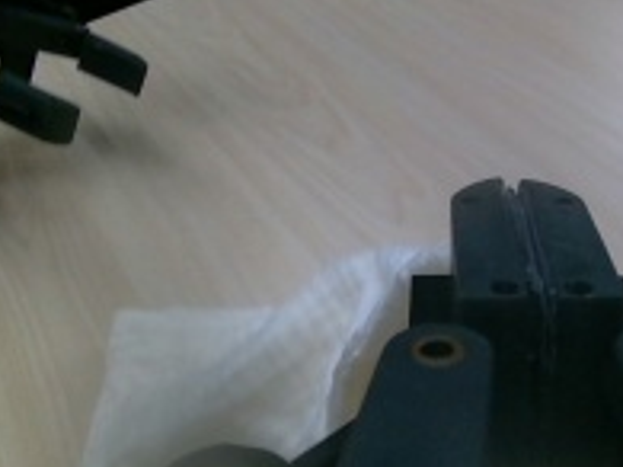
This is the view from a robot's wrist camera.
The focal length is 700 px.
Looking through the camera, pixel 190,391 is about 12.7 in away.
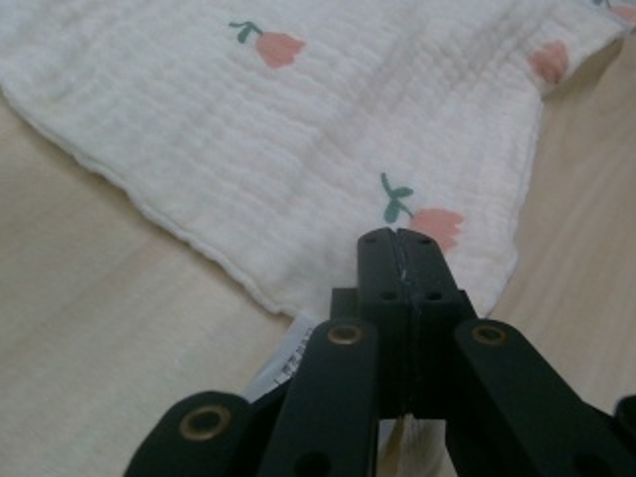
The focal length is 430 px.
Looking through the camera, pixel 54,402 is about 3.6 in away.
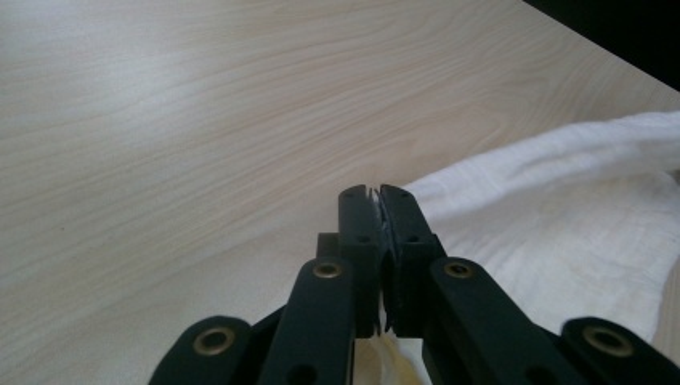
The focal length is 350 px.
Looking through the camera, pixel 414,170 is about 8.3 in away.
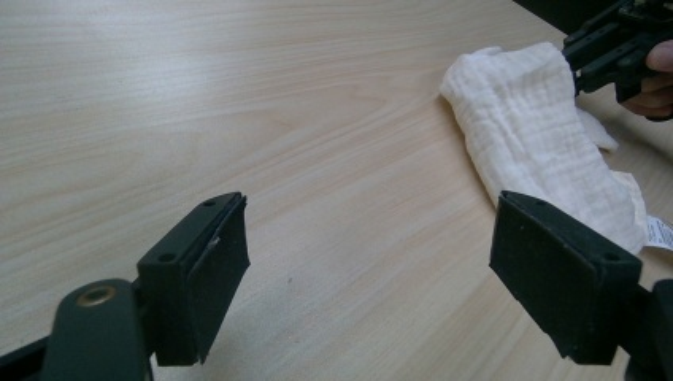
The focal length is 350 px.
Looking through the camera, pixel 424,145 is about 9.2 in away.
